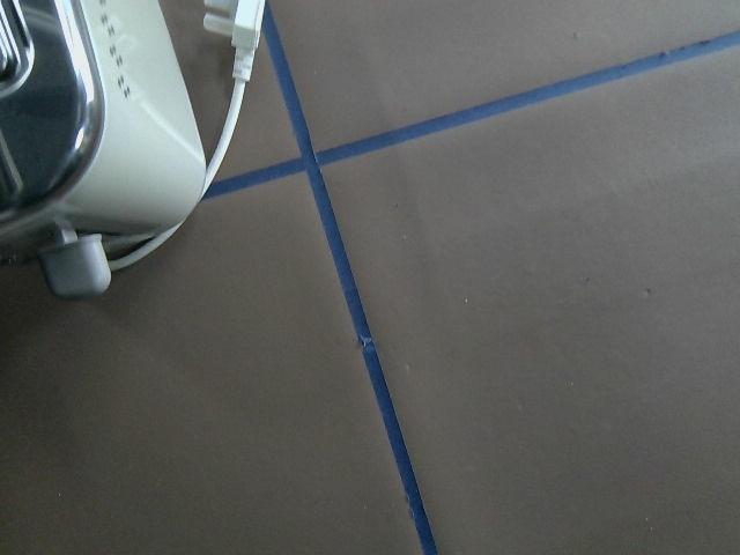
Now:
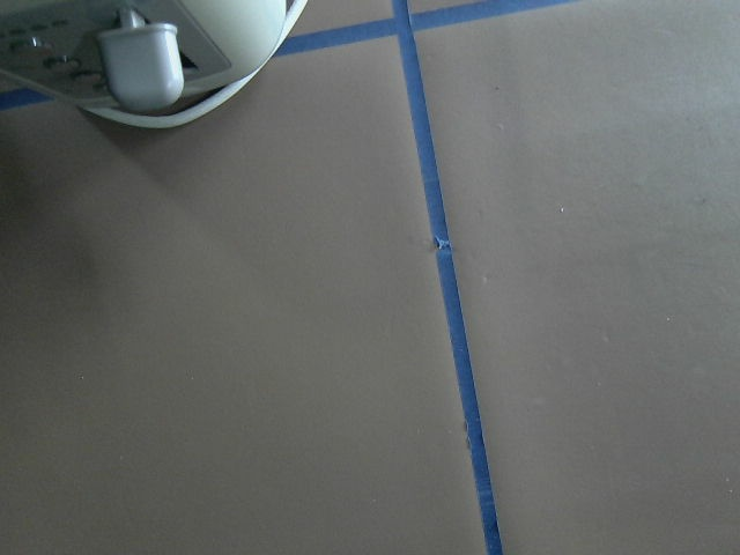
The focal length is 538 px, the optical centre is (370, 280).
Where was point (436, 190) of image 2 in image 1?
[355, 296]
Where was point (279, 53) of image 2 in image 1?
[206, 197]
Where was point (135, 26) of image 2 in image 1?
[67, 241]
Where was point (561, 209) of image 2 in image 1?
[465, 301]
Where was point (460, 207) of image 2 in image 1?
[378, 308]
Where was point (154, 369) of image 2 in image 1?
[123, 481]
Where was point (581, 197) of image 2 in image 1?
[481, 288]
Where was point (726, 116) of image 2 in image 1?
[596, 206]
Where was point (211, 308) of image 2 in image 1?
[168, 421]
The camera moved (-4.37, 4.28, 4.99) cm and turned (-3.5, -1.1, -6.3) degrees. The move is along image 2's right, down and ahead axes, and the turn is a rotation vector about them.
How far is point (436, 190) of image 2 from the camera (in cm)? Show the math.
In image 1: (355, 296)
Lens distortion: small
With the camera's turn undone = (355, 296) rotated by (3.5, 1.1, 6.3) degrees = (365, 262)
Shift in y = 262 - 190 = 72 px
Pixels from centre = 262 - 280 = -18 px
Depth = (focal length · move down - pixels from centre · move ahead) / shift = (538 · 4.28 - (-18) · 4.99) / 72 = (2302.64 - (-89.82)) / 72 = 2392.46 / 72 = 33.2 cm
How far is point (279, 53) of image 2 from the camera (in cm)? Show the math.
In image 1: (206, 197)
Lens distortion: small
With the camera's turn undone = (206, 197) rotated by (3.5, 1.1, 6.3) degrees = (227, 146)
Shift in y = 146 - 53 = 93 px
Pixels from centre = 146 - 280 = -134 px
Depth = (focal length · move down - pixels from centre · move ahead) / shift = (538 · 4.28 - (-134) · 4.99) / 93 = (2302.64 - (-668.66)) / 93 = 2971.3 / 93 = 31.9 cm
